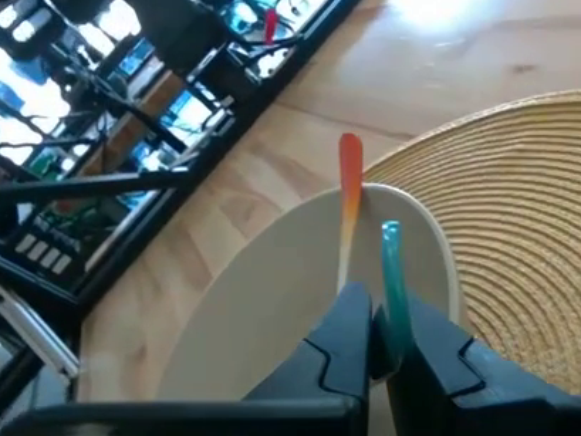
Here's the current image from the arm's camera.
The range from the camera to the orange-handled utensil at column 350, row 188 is 8 inches.
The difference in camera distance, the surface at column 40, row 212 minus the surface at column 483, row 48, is 50 inches.
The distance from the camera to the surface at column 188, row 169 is 24 inches.
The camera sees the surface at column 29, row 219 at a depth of 64 inches.
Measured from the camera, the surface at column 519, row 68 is 11 inches away.
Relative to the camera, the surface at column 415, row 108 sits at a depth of 14 inches.
